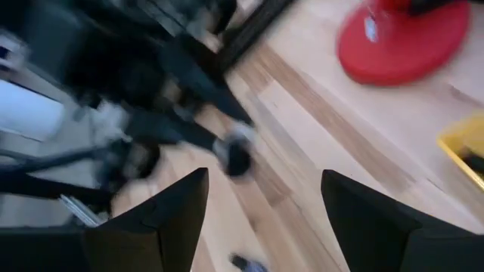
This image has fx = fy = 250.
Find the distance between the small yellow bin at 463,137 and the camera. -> ~8.7 inches
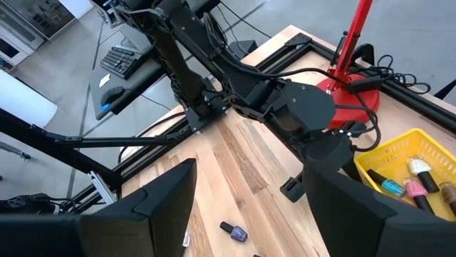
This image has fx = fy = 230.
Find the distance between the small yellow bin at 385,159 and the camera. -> ~15.9 inches
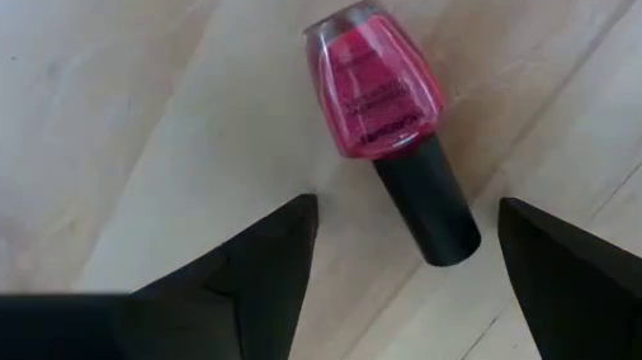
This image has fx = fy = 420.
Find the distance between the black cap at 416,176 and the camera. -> ~3.3 inches
